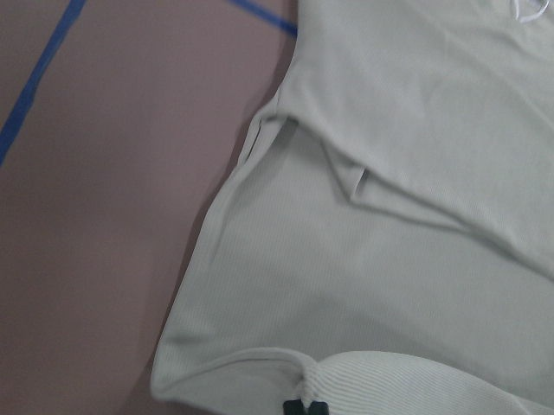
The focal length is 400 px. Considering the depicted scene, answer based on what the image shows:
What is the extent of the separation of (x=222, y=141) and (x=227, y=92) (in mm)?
42

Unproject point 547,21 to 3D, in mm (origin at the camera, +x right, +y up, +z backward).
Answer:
(302, 211, -446)

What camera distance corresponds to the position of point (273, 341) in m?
0.309

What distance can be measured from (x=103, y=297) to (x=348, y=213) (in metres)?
0.200

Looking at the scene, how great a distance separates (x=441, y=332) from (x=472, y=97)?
0.229 m

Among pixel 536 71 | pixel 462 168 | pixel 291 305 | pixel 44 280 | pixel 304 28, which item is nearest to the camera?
pixel 44 280

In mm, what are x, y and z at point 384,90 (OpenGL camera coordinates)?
(98, 109, -367)

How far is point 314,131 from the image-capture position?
0.343 metres

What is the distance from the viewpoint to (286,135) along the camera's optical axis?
33.6 cm

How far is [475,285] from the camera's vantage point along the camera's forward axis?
1.214 feet

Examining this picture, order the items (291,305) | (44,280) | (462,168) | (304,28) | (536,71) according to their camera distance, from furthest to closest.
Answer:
(536,71) → (462,168) → (304,28) → (291,305) → (44,280)

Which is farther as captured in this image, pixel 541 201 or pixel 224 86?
pixel 541 201

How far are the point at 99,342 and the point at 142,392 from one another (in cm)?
4.6

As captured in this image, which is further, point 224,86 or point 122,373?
point 224,86

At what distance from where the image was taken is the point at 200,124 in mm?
318

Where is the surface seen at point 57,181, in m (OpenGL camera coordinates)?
(-0.154, 0.020, -0.283)

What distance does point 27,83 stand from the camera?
0.939ft

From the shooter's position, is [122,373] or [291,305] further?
[291,305]

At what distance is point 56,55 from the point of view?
29.4 centimetres

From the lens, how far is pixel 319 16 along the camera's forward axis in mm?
361

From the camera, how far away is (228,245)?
1.017 ft

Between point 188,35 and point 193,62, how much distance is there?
0.87 inches

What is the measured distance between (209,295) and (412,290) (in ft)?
0.575
